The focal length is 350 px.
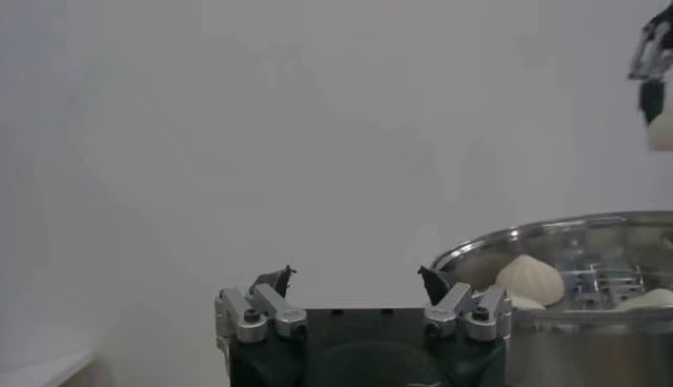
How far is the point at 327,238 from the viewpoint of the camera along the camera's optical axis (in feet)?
2.146

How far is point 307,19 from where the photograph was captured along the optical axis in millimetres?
608

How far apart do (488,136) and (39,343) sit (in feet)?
3.035

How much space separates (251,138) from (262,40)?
173mm

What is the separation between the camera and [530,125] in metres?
0.647

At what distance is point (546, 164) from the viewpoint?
0.657 metres

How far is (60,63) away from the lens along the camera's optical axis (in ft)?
1.957

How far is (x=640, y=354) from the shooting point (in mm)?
242

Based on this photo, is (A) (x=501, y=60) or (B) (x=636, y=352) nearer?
(B) (x=636, y=352)

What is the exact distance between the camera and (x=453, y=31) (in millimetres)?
621

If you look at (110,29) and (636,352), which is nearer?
(636,352)

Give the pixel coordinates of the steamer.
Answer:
[589,314]

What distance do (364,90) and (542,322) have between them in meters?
0.480

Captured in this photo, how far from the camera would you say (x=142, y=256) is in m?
0.638

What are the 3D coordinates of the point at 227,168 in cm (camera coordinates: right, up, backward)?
(-20.2, 4.8, -63.1)

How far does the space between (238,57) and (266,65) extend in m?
0.052

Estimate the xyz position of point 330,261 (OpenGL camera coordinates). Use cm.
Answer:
(-1.4, -12.6, -65.9)
